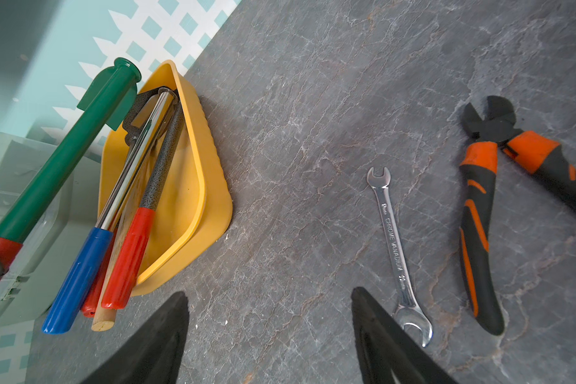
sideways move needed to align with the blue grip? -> 0.227m to the left
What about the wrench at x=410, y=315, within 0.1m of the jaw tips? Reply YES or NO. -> NO
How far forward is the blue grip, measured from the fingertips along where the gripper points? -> 0.119m
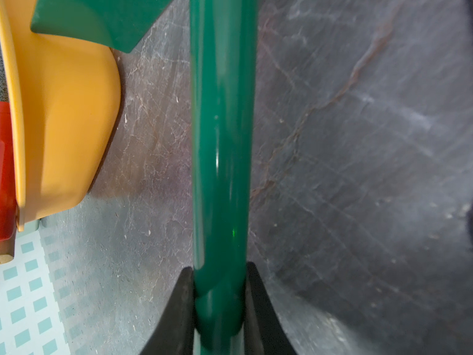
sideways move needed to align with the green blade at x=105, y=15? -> 0.067m to the left
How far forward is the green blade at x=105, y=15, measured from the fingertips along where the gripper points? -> 0.083m
